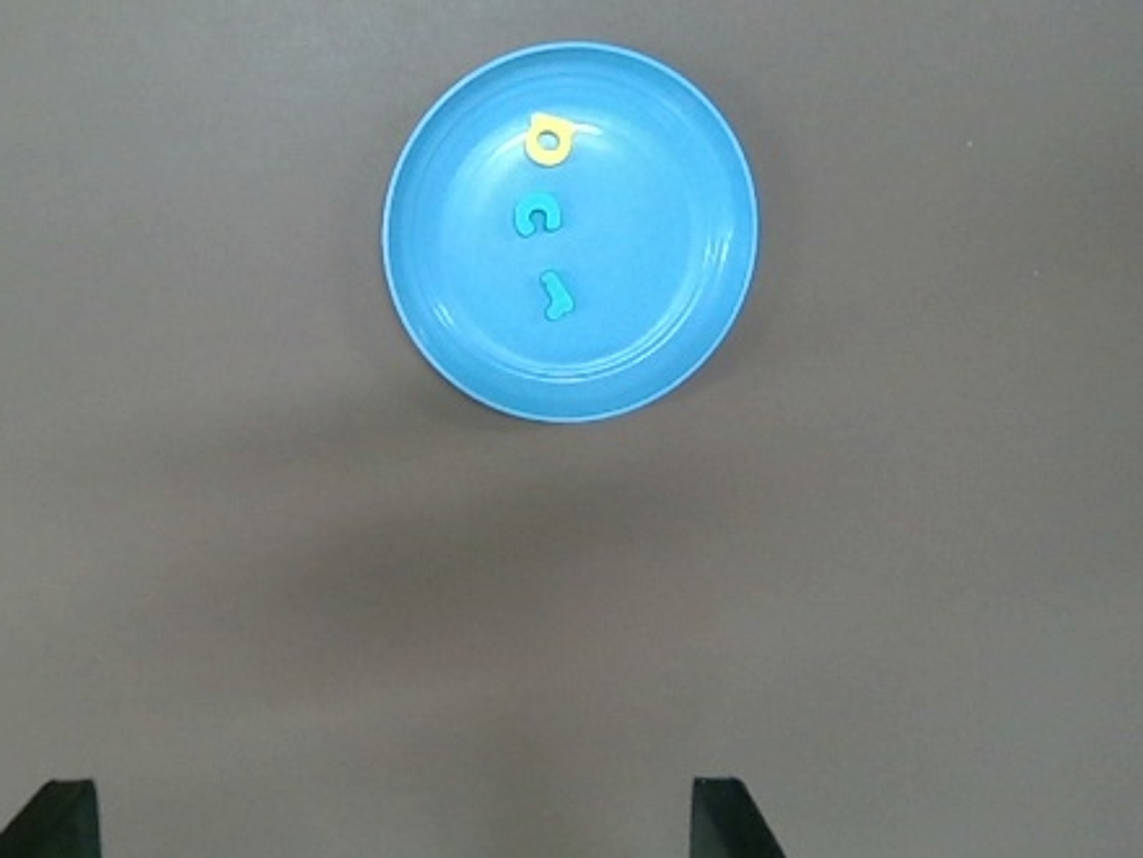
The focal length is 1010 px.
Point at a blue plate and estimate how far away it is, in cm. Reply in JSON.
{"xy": [571, 213], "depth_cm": 54.2}
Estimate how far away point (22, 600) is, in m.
0.59
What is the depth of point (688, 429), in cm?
58.0
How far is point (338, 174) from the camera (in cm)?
53.8
